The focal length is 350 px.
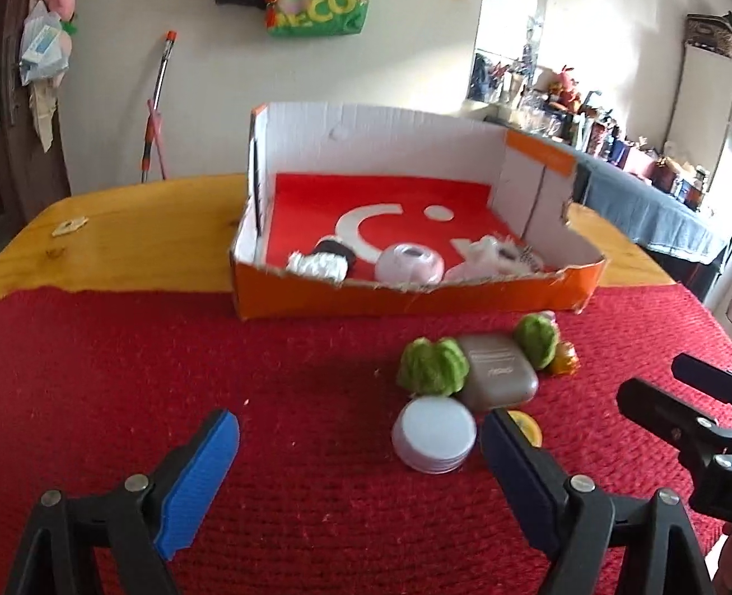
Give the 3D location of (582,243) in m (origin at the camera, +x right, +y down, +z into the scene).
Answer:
(0.186, -0.049, 0.253)

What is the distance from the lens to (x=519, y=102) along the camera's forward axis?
3.503 feet

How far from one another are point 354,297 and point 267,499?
0.115 meters

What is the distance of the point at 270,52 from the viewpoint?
93.7cm

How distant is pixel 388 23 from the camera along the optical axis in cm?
92.1

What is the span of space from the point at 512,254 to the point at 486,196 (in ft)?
0.469

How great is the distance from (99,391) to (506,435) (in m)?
0.197

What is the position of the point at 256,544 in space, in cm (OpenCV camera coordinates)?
(-4.3, 9.6, 10.5)

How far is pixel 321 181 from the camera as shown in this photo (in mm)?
346

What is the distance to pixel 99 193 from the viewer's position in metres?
0.376

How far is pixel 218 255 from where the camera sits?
265 mm

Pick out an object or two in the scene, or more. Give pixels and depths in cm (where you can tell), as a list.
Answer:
- yellow cap [526, 427]
- counter [134, 234]: 28.7 cm
- white round tin [434, 434]: 14.4 cm
- red cloth [302, 548]: 10.7 cm

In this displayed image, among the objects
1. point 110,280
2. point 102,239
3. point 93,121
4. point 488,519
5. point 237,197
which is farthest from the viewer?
point 93,121

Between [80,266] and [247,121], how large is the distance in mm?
1054

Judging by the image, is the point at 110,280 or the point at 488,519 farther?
the point at 110,280

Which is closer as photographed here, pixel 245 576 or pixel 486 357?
pixel 245 576

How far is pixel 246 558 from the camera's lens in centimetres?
9.9

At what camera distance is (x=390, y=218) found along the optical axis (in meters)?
0.333
